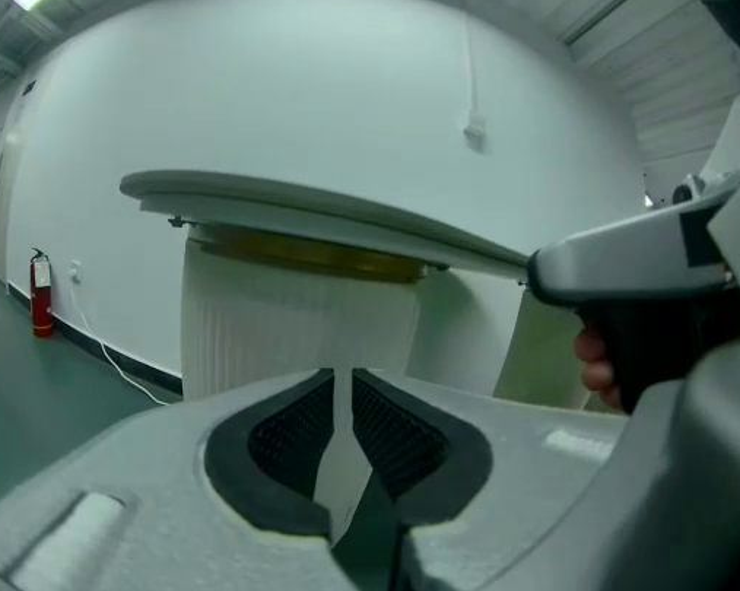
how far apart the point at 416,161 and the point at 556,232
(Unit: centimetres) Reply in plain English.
A straight line from the point at 416,161 to the point at 556,232 would be 79.3 cm long.

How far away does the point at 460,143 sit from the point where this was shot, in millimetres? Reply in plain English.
In this image, the depth of the point at 460,143 is roughly 723 mm.

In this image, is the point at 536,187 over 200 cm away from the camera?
nope

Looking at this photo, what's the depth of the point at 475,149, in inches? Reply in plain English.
The z-distance from the camera to the point at 475,149 is 29.0 in.

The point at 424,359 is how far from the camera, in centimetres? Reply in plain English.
From the lens, the point at 424,359 is about 83.1 cm away.

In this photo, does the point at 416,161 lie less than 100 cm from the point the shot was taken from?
yep

